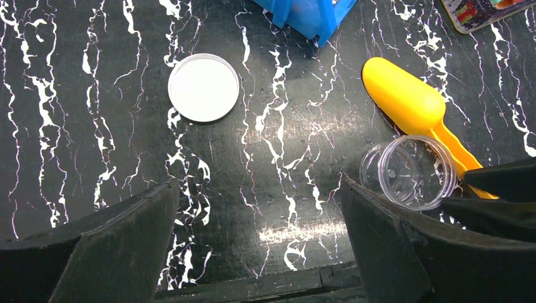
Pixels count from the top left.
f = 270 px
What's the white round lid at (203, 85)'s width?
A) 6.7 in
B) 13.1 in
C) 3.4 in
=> C) 3.4 in
